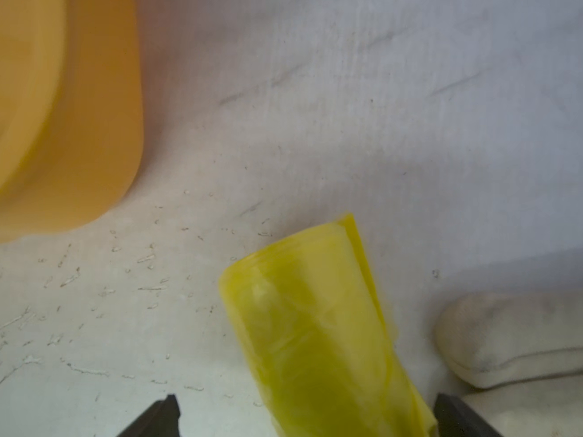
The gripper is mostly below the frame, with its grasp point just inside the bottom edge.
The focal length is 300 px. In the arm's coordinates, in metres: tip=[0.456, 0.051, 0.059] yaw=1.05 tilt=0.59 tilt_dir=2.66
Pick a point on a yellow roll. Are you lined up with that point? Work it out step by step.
Yellow roll: at (310, 336)
Spot straight below the gripper: (305, 415)
Offset right in the image: about 0.001 m
Offset up in the image: about 0.024 m
Image right, in the arm's axes = (cos(yaw), sin(yaw)) = (cos(1.05), sin(1.05)) = (0.498, 0.867)
Image up, in the arm's axes = (-sin(yaw), cos(yaw)) = (-0.867, 0.498)
Move = offset right * image right + offset up * image up = 0.001 * (0.498, 0.867) + 0.024 * (-0.867, 0.498) = (-0.020, 0.013) m
New position = tip + move = (0.456, 0.051) + (-0.020, 0.013) = (0.436, 0.064) m
Length of the move = sqrt((-0.020)^2 + 0.013^2) = 0.024 m
Lined up (within 0.02 m)? 0.024 >= 0.02, so no
